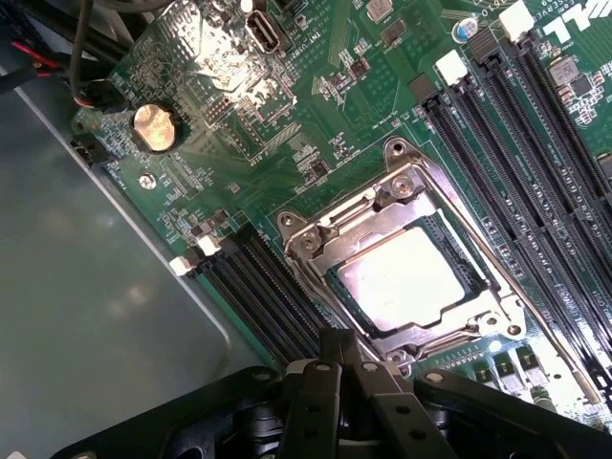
From the camera, how far is the silvery cpu cover located at x=378, y=215? 0.149 metres
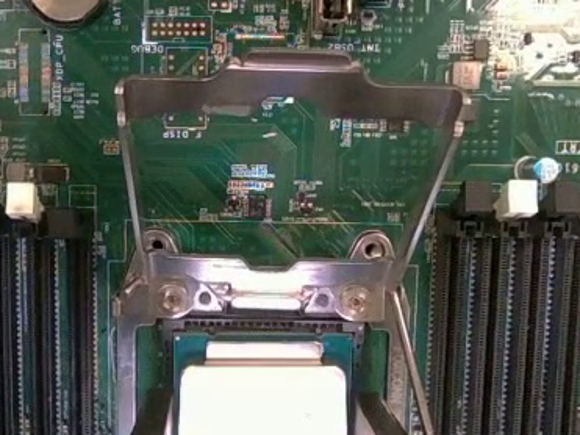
From the camera, how far is point x=35, y=160? 0.151 metres
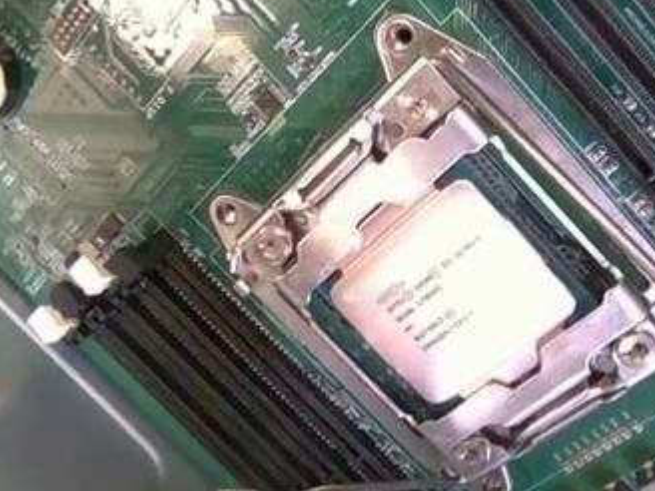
From the camera, how far is the thin silver lever located at x=372, y=488? 0.193 metres
